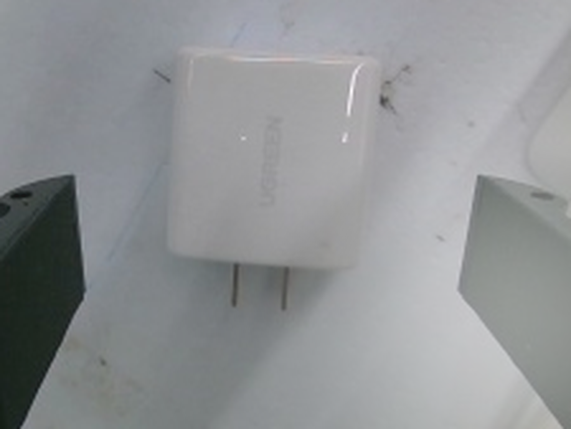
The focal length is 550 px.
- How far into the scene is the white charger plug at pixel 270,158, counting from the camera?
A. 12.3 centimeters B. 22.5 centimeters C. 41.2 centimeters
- A
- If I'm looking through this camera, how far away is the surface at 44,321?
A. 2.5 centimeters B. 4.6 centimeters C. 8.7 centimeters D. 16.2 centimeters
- C
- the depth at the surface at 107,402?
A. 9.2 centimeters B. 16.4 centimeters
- B
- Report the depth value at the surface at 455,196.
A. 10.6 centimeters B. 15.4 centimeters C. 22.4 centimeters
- B
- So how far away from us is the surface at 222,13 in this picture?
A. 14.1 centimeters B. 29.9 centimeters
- A
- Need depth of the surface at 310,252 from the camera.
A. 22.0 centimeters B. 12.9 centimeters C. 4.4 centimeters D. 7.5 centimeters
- B
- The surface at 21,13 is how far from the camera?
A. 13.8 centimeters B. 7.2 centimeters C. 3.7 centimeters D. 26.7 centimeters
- A
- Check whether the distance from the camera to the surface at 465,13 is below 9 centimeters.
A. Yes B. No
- B
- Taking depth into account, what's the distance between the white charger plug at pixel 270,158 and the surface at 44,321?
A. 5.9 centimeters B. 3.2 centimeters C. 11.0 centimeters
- A
